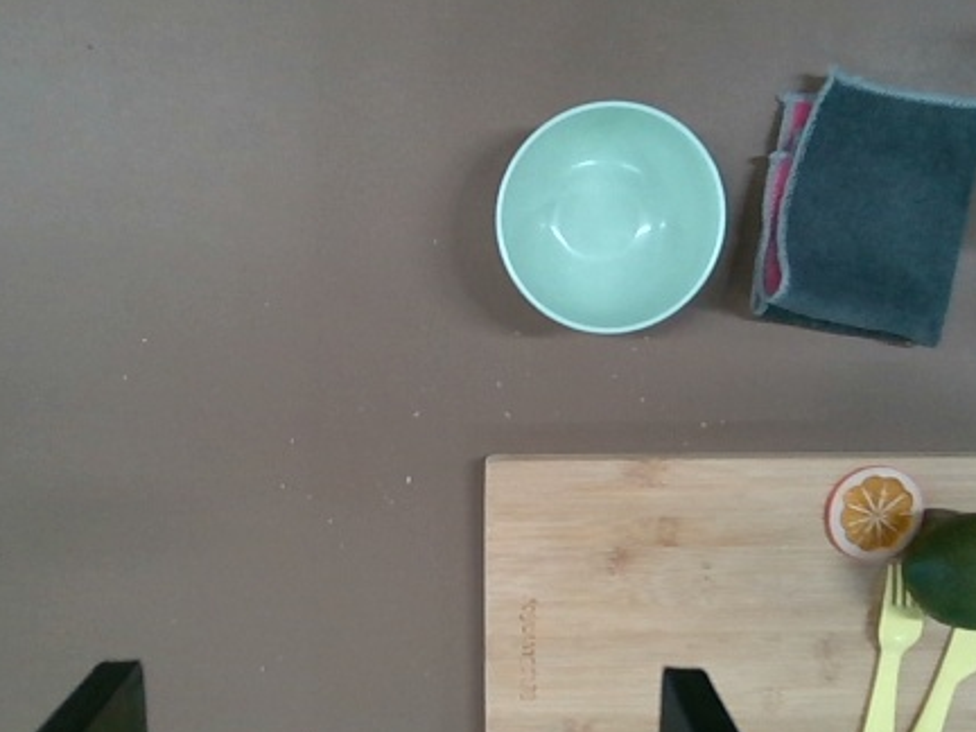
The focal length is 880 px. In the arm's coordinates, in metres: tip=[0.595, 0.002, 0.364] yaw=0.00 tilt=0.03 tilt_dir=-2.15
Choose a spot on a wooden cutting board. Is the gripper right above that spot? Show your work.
Wooden cutting board: pixel (631, 568)
Where the gripper would land: (455, 382)
Offset right in the picture ~ 0.105 m
Offset up in the picture ~ -0.112 m
Picture right, in the arm's axes = (cos(yaw), sin(yaw)) = (cos(0.00), sin(0.00)) = (1.000, 0.000)
Picture up, in the arm's axes = (-sin(yaw), cos(yaw)) = (0.000, 1.000)
Move = offset right * picture right + offset up * picture up = 0.105 * (1.000, 0.000) + (-0.112) * (0.000, 1.000) = (0.105, -0.112) m
Goal = tip + move = (0.595, 0.002) + (0.105, -0.112) = (0.700, -0.110) m
Length of the move = sqrt(0.105**2 + (-0.112)**2) = 0.154 m
Lined up (within 0.02 m)? 0.154 >= 0.02, so no
